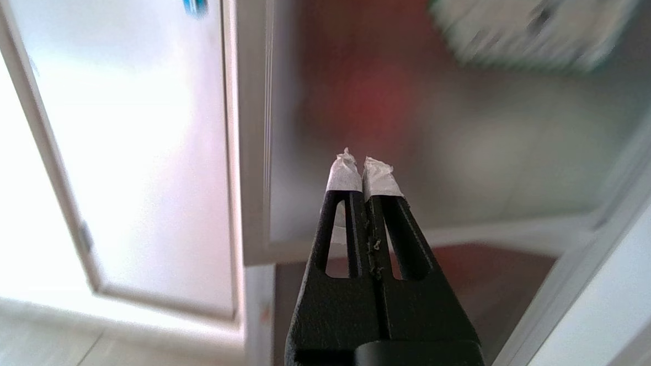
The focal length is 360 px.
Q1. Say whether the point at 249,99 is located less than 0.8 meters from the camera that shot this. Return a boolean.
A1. True

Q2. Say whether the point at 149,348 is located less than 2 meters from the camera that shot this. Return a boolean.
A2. True

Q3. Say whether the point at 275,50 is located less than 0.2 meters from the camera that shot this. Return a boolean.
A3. False

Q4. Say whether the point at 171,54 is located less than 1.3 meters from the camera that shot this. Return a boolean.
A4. True

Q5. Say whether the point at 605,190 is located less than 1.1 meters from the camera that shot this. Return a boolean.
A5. True

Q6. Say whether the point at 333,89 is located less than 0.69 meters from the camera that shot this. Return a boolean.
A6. True

